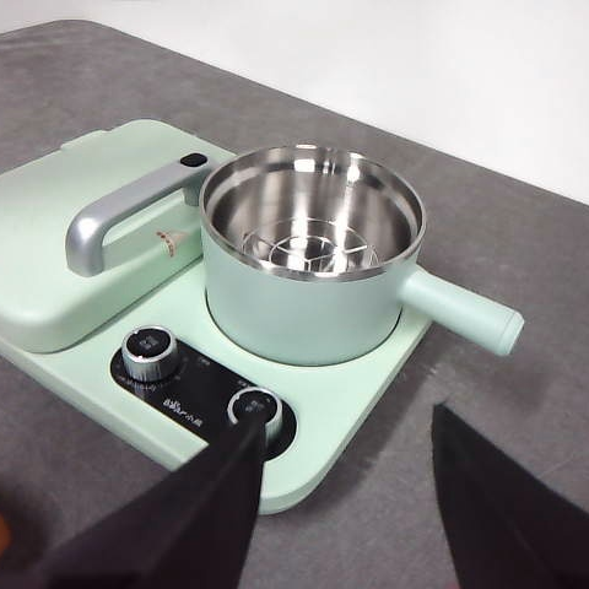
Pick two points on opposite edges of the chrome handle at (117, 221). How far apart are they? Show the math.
Actual span ≈ 12.9 cm
Edges: (66, 258), (208, 158)
Apparent span = √((208 - 66)² + (258 - 158)²) = 174 px
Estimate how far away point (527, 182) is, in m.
0.740
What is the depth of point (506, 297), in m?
0.554
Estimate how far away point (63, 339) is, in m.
0.362
